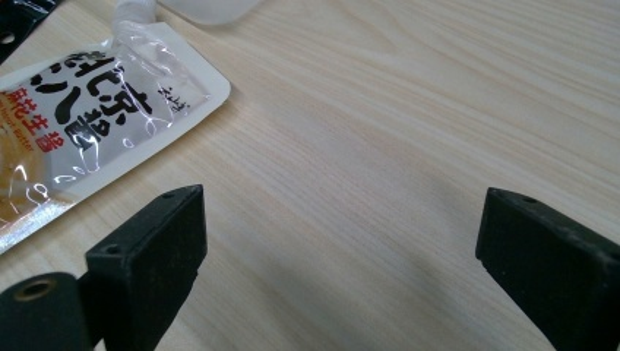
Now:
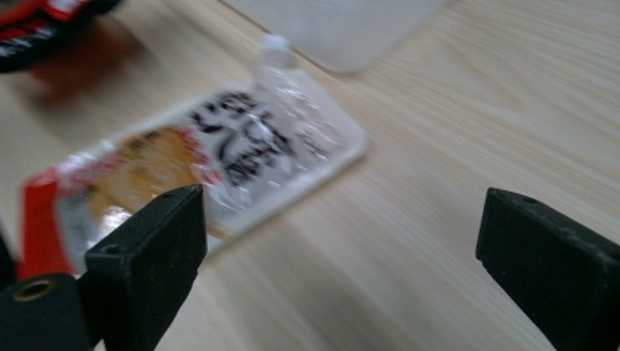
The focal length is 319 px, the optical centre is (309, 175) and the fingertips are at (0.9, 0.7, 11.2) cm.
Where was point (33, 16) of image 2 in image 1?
out of view
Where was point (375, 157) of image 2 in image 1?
[243, 108]
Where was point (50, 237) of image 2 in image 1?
out of view
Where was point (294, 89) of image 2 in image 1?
[154, 44]
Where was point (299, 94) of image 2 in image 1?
[159, 48]
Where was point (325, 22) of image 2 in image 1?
out of view
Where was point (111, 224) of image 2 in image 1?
out of view
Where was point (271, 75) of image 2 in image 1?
[129, 30]
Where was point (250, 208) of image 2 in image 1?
[99, 170]
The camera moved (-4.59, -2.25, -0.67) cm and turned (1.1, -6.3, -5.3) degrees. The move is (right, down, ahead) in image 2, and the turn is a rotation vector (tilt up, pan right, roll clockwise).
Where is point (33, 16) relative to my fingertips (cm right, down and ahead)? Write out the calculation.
Match in image 1: out of view, so can't triangulate
Depth by eye ≈ 17.6 cm
Right of the camera = (x − centre x) × depth / focal length = (33 − 309) × 17.6 / 319 = -15.2 cm
Down from the camera = (y − centre y) × depth / focal length = (16 − 175) × 17.6 / 319 = -8.8 cm
Offset = (right, down, depth) − fingertips = (-15.2, -8.8, 17.6) − (0.9, 0.7, 11.2) = (-16.1, -9.5, 6.4) cm
If I closed now, would that point be between the fingertips? no
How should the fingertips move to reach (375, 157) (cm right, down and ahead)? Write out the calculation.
Match in image 1: (243, 108)
Lens distortion: small
Without the rotation = (243, 108) rotated by (-1.1, 6.3, 5.3) degrees = (285, 111)
Disparity in x = 285 − 375 = -90 px
Pixels from centre = 285 − 309 = -24 px
Depth = (focal length × move right − pixels from centre × move ahead) / disparity = (319 × (-4.59) − (-24) × (-0.67)) / (-90) = (-1464.21 − 16.08) / (-90) = -1480.29 / (-90) = 16.4 cm
Right of the camera = (x − centre x) × depth / focal length = (375 − 309) × 16.4 / 319 = 3.4 cm
Down from the camera = (y − centre y) × depth / focal length = (157 − 175) × 16.4 / 319 = -0.9 cm
Offset = (right, down, depth) − fingertips = (3.4, -0.9, 16.4) − (0.9, 0.7, 11.2) = (2.5, -1.6, 5.2) cm
If I closed now, would that point be between the fingertips? no
